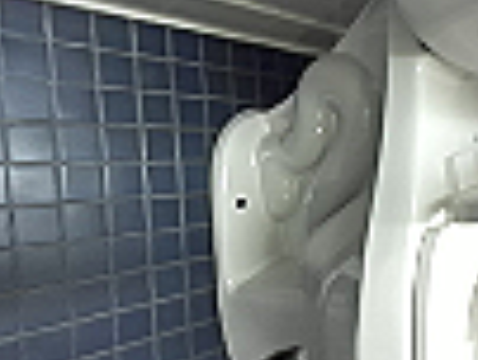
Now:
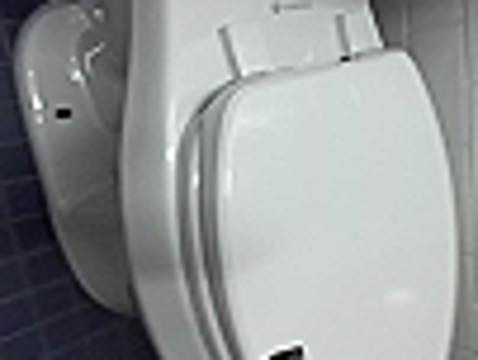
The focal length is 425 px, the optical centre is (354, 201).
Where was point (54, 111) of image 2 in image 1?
[235, 200]
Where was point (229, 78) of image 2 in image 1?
[449, 195]
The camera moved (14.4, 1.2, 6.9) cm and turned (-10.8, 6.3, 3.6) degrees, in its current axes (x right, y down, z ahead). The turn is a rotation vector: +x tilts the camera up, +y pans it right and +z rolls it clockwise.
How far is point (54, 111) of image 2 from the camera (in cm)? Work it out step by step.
Same point in image 1: (235, 200)
Lens distortion: small
With the camera's turn undone = (235, 200) rotated by (10.8, -6.3, -3.6) degrees = (178, 127)
Parallax in x = 178 - 54 = 124 px
Pixels from centre = 178 - 354 = -176 px
Depth = (focal length · move right - pixels from centre · move ahead) / parallax = (425 · 14.4 - (-176) · 6.9) / 124 = (6120 - (-1214.4)) / 124 = 7334.4 / 124 = 59.1 cm
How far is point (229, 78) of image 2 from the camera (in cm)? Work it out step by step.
Same point in image 1: (449, 195)
Lens distortion: small
With the camera's turn undone = (449, 195) rotated by (10.8, -6.3, -3.6) degrees = (399, 110)
Parallax in x = 399 - 229 = 170 px
Pixels from centre = 399 - 354 = 45 px
Depth = (focal length · move right - pixels from centre · move ahead) / parallax = (425 · 14.4 - 45 · 6.9) / 170 = (6120 - 310.5) / 170 = 5809.5 / 170 = 34.2 cm
